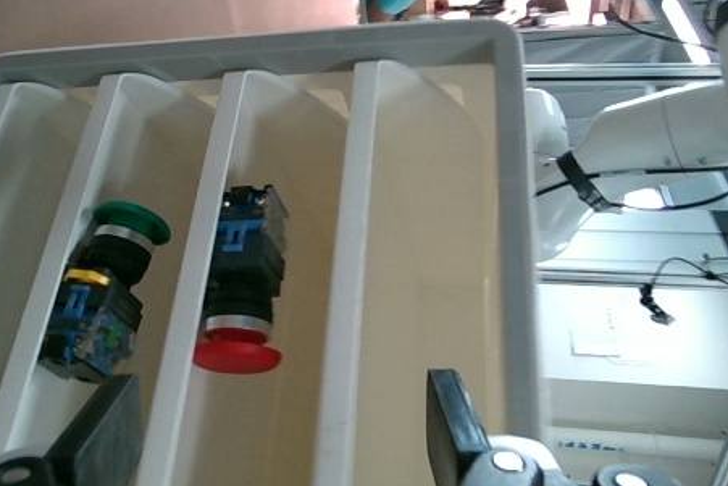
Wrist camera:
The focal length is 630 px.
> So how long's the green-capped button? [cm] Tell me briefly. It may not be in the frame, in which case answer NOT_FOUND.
I'd guess 8.0 centimeters.
